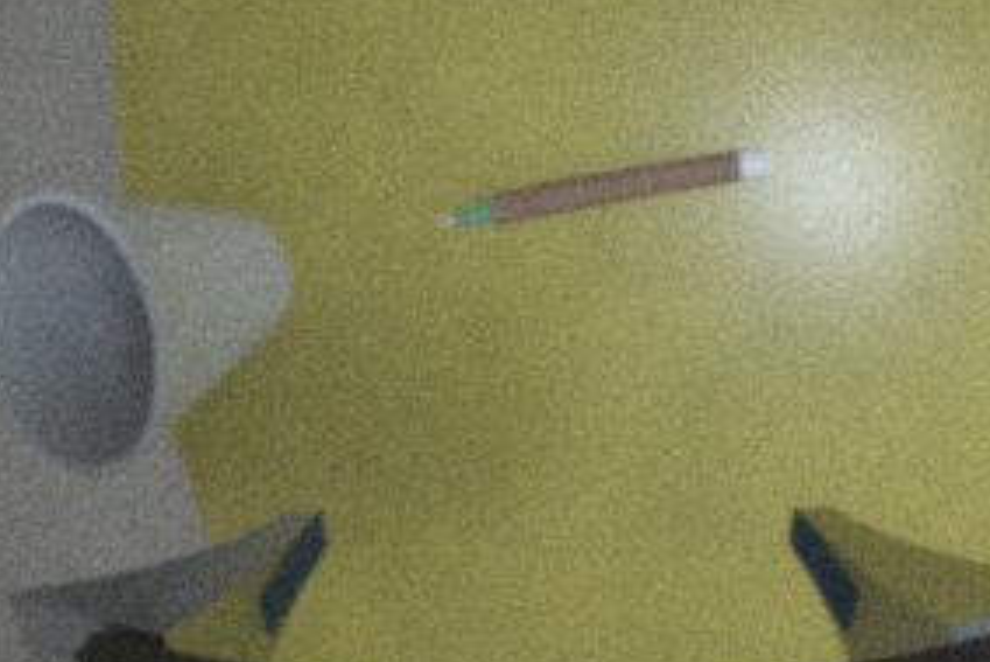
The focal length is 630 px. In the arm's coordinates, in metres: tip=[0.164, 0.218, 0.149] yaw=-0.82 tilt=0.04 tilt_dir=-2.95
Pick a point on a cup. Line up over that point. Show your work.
Cup: at (96, 323)
Where the gripper would land: (564, 362)
Offset right in the image ~ -0.154 m
Offset up in the image ~ 0.027 m
Image right, in the arm's axes = (cos(yaw), sin(yaw)) = (cos(-0.82), sin(-0.82)) = (0.682, -0.731)
Image up, in the arm's axes = (-sin(yaw), cos(yaw)) = (0.731, 0.682)
Move = offset right * image right + offset up * image up = -0.154 * (0.682, -0.731) + 0.027 * (0.731, 0.682) = (-0.085, 0.131) m
Target = tip + move = (0.164, 0.218) + (-0.085, 0.131) = (0.079, 0.349) m
Length of the move = sqrt((-0.085)**2 + 0.131**2) = 0.156 m
Lined up to begin with (within 0.02 m)? 0.156 >= 0.02, so no
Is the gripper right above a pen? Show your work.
Pen: at (617, 187)
Where the gripper would land: (564, 362)
Offset right in the image ~ 0.018 m
Offset up in the image ~ 0.060 m
Image right, in the arm's axes = (cos(yaw), sin(yaw)) = (cos(-0.82), sin(-0.82)) = (0.682, -0.731)
Image up, in the arm's axes = (-sin(yaw), cos(yaw)) = (0.731, 0.682)
Move = offset right * image right + offset up * image up = 0.018 * (0.682, -0.731) + 0.060 * (0.731, 0.682) = (0.056, 0.028) m
Target = tip + move = (0.164, 0.218) + (0.056, 0.028) = (0.220, 0.246) m
Length of the move = sqrt(0.056**2 + 0.028**2) = 0.063 m
Lined up (within 0.02 m)? 0.063 >= 0.02, so no
